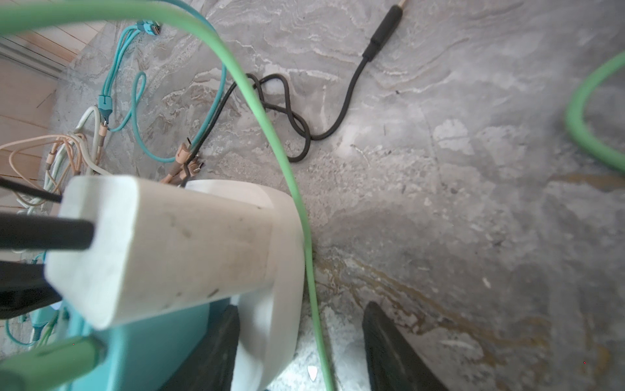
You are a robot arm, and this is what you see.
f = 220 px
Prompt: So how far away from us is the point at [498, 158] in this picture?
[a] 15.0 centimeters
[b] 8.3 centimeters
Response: b

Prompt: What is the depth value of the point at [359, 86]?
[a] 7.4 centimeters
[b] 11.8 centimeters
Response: b

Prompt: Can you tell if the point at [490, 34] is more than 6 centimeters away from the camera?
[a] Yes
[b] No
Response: a

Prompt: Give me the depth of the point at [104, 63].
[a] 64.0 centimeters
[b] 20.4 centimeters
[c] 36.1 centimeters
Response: c

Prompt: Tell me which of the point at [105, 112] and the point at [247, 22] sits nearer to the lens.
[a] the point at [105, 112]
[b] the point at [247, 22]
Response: b

